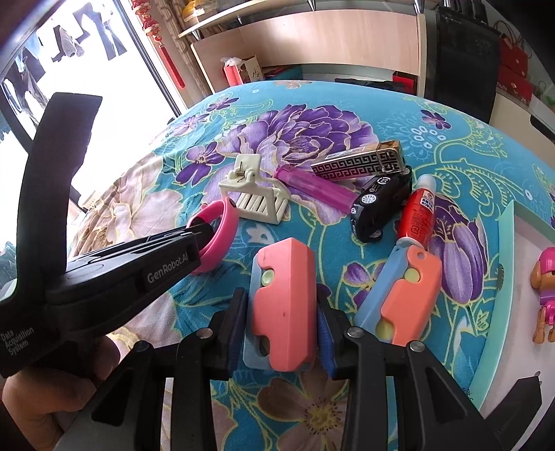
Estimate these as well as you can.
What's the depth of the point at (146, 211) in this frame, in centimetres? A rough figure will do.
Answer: approx. 22 cm
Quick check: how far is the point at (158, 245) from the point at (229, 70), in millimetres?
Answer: approx. 1376 mm
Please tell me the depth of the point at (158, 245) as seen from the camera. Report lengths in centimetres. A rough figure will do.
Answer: approx. 9 cm
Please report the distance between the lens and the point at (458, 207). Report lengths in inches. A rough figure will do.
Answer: approx. 5 in
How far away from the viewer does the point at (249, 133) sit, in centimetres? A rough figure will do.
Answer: approx. 25 cm
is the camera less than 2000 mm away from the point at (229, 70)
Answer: yes
